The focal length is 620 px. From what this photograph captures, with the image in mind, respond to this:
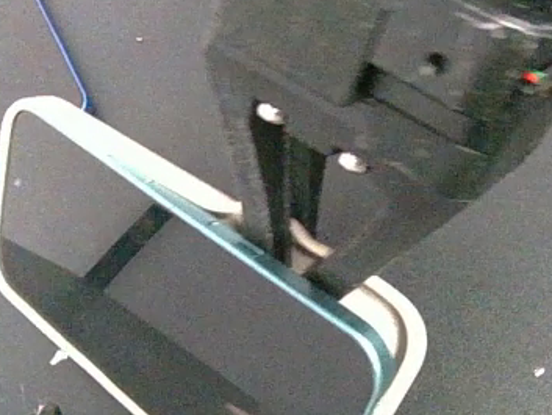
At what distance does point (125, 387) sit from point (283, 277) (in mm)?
71

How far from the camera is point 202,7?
29.5cm

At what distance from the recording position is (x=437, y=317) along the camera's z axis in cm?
19.3

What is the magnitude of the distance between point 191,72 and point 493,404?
18.3 centimetres

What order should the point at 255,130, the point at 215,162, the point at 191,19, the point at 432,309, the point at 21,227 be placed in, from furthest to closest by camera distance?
the point at 191,19 → the point at 215,162 → the point at 21,227 → the point at 432,309 → the point at 255,130

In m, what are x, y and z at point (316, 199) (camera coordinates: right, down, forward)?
(0.011, -0.002, 0.169)

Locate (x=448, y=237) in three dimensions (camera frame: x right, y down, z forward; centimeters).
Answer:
(5.8, 1.0, 20.6)

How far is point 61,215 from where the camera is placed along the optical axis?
0.668ft

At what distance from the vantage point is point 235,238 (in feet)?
0.520

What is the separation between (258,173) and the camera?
0.464ft

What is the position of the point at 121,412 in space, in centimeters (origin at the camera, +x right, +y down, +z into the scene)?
(-5.1, 6.7, 19.9)

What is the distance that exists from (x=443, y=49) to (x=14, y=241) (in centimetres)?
18.4

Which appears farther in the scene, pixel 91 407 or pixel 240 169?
pixel 91 407

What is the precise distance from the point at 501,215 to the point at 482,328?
0.041 metres

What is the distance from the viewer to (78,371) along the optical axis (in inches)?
8.26

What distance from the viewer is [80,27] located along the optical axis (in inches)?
12.10

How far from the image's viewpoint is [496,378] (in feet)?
0.588

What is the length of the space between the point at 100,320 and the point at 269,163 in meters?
0.094

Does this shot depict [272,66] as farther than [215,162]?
No

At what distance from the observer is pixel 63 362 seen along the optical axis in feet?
0.698

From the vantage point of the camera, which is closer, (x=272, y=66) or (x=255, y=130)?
(x=272, y=66)

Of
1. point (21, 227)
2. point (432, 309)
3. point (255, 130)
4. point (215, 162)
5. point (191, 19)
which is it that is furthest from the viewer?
point (191, 19)

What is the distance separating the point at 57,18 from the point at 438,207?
26.5cm
